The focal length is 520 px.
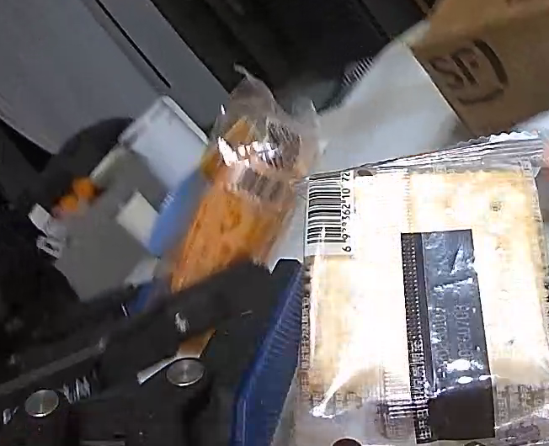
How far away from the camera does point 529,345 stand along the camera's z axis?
4.07 inches

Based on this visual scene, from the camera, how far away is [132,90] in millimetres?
3812

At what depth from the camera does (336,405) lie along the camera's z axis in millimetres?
112

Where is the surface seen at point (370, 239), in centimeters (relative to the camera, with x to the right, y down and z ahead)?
(2.4, 0.4, 12.8)

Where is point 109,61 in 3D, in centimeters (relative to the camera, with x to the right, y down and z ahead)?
(-132.7, -115.1, 371.1)

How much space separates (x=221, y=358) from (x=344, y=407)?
0.115ft

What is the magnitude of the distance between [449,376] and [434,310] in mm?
16

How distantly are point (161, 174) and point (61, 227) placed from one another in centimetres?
44.7

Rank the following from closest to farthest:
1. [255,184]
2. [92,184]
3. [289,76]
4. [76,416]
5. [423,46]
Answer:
[76,416] → [255,184] → [423,46] → [92,184] → [289,76]

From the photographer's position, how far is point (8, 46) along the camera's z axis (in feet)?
10.917

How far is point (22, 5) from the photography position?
3.346m

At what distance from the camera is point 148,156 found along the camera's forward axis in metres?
1.181

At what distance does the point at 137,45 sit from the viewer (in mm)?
3572

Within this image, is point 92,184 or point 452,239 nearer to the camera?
point 452,239

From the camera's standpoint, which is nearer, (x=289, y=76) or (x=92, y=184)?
(x=92, y=184)

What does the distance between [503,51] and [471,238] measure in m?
0.232

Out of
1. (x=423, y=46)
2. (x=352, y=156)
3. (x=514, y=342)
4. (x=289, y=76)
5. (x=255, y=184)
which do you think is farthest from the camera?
(x=289, y=76)

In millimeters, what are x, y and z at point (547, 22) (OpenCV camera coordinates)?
(158, -118, 258)

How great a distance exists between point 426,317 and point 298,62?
111.33 inches

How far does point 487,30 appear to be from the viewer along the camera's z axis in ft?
0.959

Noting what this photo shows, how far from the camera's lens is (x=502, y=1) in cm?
40.4

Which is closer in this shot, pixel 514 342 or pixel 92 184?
pixel 514 342
